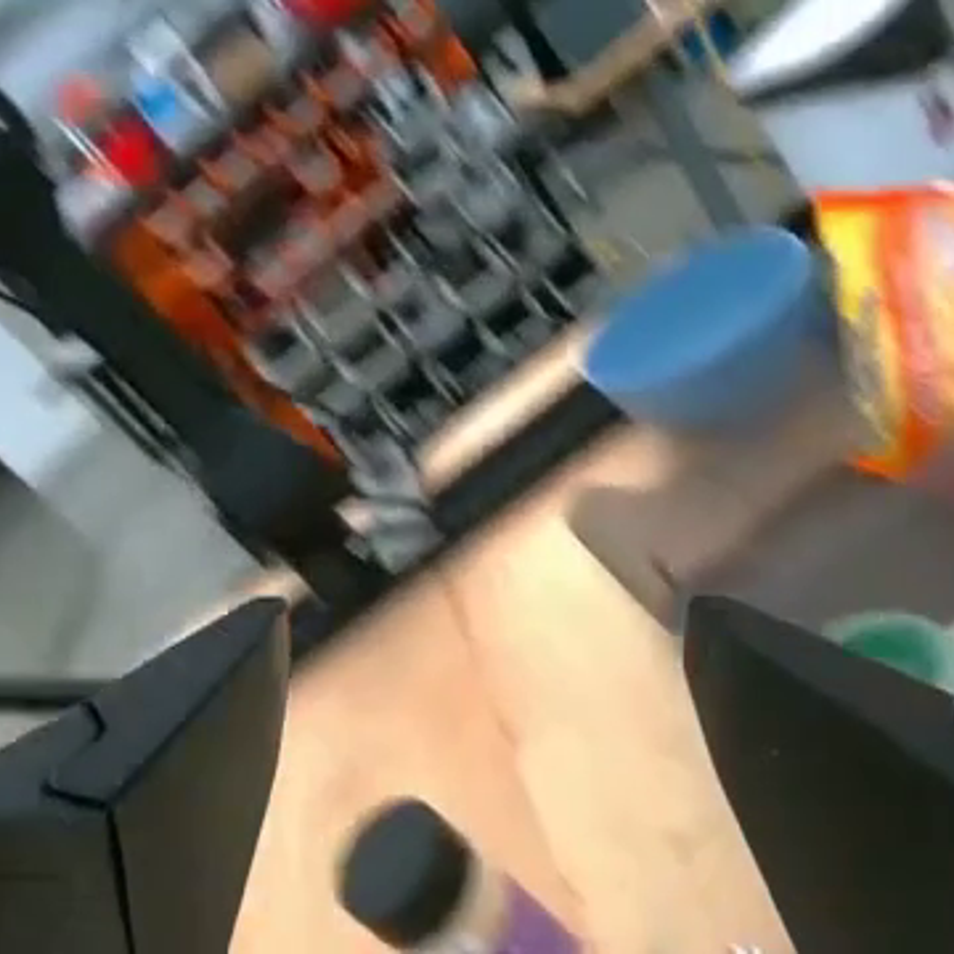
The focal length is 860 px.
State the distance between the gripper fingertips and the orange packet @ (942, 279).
approx. 0.319 m
